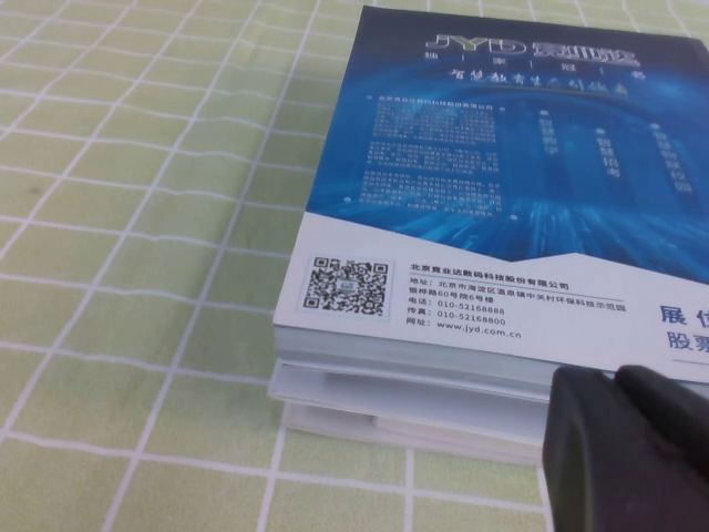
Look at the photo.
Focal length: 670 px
Q1. Is the spot at pixel (592, 113) less than 700mm out from the lens?
A1. Yes

Q2. which one closer to camera, the spot at pixel (506, 91) or the spot at pixel (500, 192)?
A2. The spot at pixel (500, 192)

Q3. Camera distance of the spot at pixel (176, 36), in millimeters?
A3. 515mm

Q4. What depth would a depth sensor at the camera report for the spot at pixel (311, 374), in millimeters?
A4. 245mm

